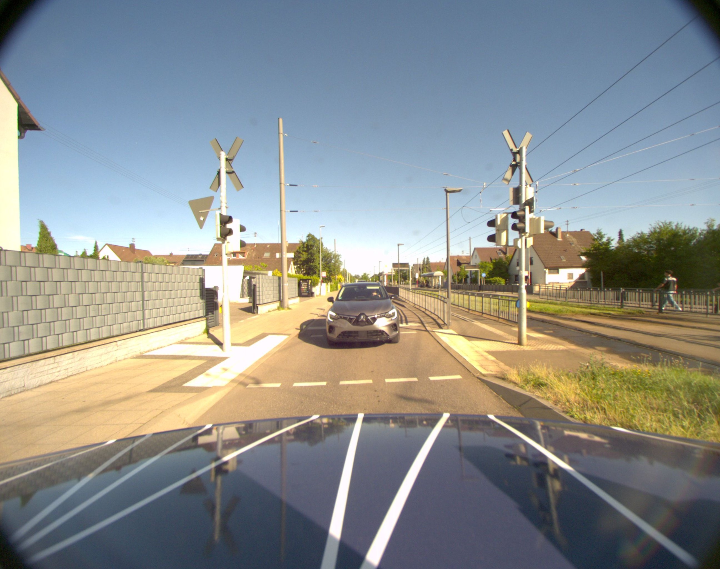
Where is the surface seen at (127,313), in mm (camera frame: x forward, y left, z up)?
(5034, 4654, -523)

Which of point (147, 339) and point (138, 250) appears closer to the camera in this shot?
point (147, 339)

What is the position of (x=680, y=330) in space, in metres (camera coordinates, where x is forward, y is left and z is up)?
(7.80, -9.85, -1.32)

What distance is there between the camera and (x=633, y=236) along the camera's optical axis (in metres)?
23.0

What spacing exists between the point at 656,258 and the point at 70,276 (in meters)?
32.8

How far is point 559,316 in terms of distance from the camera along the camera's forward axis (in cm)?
1051

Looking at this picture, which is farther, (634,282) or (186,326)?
(634,282)

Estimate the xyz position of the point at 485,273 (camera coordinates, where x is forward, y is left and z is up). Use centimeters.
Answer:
(4167, -2041, 228)

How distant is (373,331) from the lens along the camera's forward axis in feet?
18.1

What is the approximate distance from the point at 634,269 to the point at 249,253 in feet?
186

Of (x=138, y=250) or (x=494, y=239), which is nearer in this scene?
(x=494, y=239)

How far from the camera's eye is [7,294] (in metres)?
3.32

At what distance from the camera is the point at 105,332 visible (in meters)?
4.60

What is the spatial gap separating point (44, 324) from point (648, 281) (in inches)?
1327

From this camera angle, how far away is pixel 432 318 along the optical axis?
10.9 meters

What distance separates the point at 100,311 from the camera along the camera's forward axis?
4.53 m

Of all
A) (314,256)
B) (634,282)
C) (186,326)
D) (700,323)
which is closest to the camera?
(186,326)

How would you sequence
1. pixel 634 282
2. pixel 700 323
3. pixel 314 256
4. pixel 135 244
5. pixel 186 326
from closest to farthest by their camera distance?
pixel 186 326 → pixel 700 323 → pixel 634 282 → pixel 314 256 → pixel 135 244

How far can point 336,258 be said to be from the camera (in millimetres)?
42834

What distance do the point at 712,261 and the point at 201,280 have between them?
1352 inches

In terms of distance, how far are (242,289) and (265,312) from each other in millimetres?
8420

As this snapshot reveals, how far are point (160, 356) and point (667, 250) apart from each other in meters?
31.5

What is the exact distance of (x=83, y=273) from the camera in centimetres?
422
